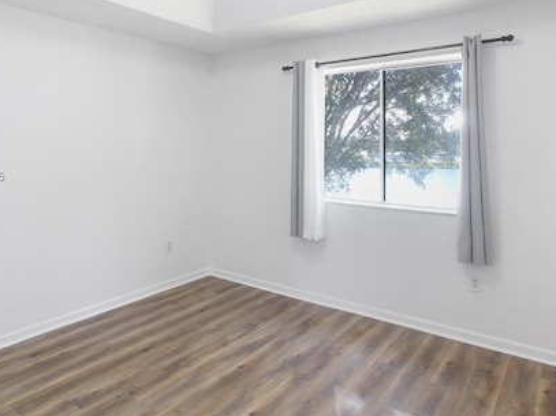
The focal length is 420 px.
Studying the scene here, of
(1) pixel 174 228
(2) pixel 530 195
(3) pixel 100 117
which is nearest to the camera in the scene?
(2) pixel 530 195

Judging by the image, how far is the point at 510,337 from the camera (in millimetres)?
2971

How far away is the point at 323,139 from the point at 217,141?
1.25 meters

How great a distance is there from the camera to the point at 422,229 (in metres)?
3.28

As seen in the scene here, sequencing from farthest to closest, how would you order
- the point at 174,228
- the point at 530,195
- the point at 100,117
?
the point at 174,228
the point at 100,117
the point at 530,195

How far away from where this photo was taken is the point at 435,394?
2.45 m

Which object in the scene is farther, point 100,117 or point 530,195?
point 100,117

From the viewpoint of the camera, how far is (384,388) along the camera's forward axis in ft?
8.26

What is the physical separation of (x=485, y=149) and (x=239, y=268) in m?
2.56

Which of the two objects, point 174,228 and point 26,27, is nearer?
point 26,27

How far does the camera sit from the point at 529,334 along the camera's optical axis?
2905mm

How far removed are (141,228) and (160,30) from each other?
1747mm

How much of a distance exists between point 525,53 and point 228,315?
2897mm

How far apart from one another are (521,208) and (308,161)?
5.34 feet

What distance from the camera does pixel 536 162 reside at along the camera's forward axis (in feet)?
9.18

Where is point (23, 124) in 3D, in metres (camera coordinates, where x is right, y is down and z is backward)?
(-1.81, -0.60, -2.91)

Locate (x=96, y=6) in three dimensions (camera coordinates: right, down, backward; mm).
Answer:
(-1260, -1401, -2782)

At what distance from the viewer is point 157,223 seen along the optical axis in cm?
399

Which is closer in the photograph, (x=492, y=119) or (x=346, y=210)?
(x=492, y=119)

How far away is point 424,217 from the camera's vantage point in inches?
129

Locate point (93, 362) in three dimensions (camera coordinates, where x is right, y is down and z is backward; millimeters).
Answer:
(-1188, 984, -2752)

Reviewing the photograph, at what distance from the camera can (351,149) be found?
3.70 m

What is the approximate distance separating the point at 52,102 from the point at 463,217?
122 inches
